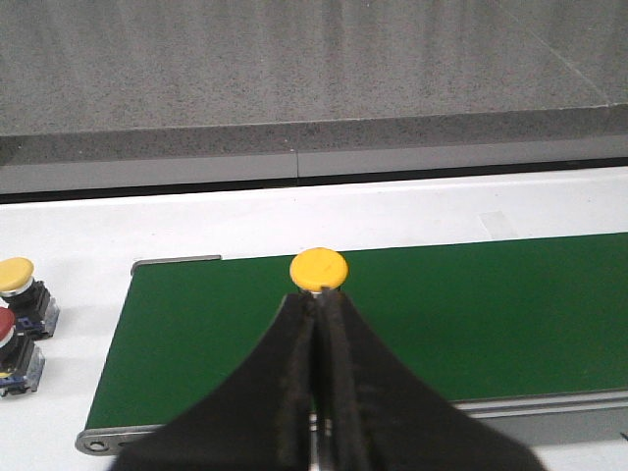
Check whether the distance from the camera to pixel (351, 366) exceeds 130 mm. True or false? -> False.
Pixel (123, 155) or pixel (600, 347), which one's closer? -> pixel (600, 347)
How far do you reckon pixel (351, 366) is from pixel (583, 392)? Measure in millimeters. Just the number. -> 320
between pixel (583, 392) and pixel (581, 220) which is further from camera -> pixel (581, 220)
